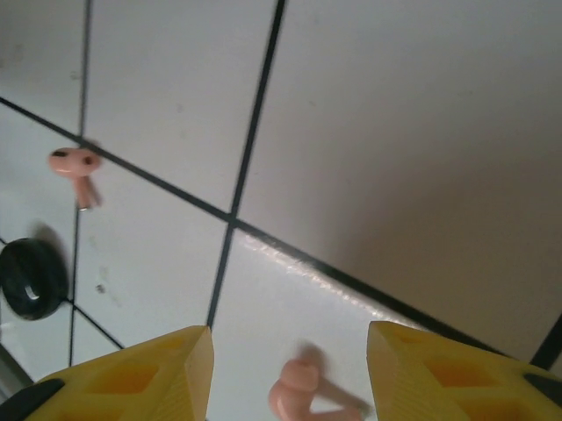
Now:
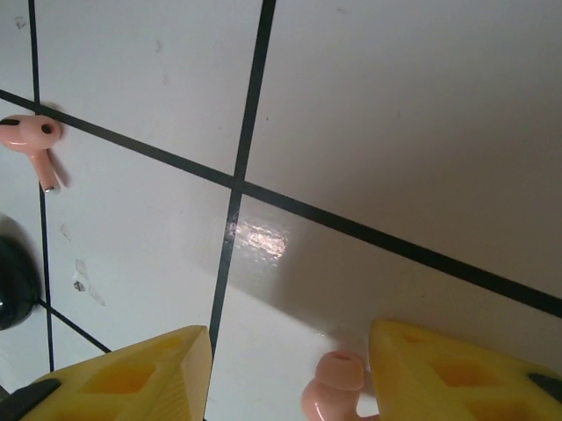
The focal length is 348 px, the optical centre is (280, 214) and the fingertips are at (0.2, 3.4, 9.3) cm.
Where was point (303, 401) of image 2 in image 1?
[269, 397]
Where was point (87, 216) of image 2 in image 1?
[113, 232]
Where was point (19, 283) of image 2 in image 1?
[51, 282]
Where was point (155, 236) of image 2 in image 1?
[166, 254]
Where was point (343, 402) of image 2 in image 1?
[300, 400]
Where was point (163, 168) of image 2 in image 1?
[175, 201]
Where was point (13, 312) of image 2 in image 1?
[44, 306]
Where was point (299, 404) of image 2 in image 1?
[267, 400]
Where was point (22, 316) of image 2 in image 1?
[51, 310]
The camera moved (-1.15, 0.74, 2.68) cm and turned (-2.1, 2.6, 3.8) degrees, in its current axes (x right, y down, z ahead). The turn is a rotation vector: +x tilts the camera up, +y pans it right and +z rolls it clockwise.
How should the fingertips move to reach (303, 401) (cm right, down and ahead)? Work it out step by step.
Match in image 1: (269, 397)
Lens distortion: small
With the camera's turn undone = (269, 397) rotated by (2.1, -2.6, -3.8) degrees = (265, 382)
Disparity in x = 265 - 303 = -38 px
Pixels from centre = 265 - 280 = -15 px
Depth = (focal length × move right - pixels from centre × move ahead) / disparity = (348 × (-1.15) - (-15) × 2.68) / (-38) = (-400.2 - (-40.2)) / (-38) = -360 / (-38) = 9.5 cm
Right of the camera = (x - centre x) × depth / focal length = (303 - 280) × 9.5 / 348 = 0.6 cm
Down from the camera = (y - centre y) × depth / focal length = (401 - 214) × 9.5 / 348 = 5.1 cm
Offset = (right, down, depth) - fingertips = (0.6, 5.1, 9.5) - (0.2, 3.4, 9.3) = (0.4, 1.7, 0.2) cm
Between the fingers? maybe
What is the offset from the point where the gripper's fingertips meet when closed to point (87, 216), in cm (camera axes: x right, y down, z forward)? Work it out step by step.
Match in image 1: (113, 232)
Lens distortion: small
With the camera's turn undone = (113, 232) rotated by (2.1, -2.6, -3.8) degrees = (95, 231)
Disparity in y = 231 - 216 = 15 px
Pixels from centre = 231 - 214 = 17 px
Depth = (focal length × move down - pixels from centre × move ahead) / disparity = (348 × 0.74 - 17 × 2.68) / 15 = (257.52 - 45.56) / 15 = 211.96 / 15 = 14.1 cm
Right of the camera = (x - centre x) × depth / focal length = (87 - 280) × 14.1 / 348 = -7.8 cm
Down from the camera = (y - centre y) × depth / focal length = (216 - 214) × 14.1 / 348 = 0.1 cm
Offset = (right, down, depth) - fingertips = (-7.8, 0.1, 14.1) - (0.2, 3.4, 9.3) = (-8.0, -3.3, 4.8) cm
Between the fingers? no
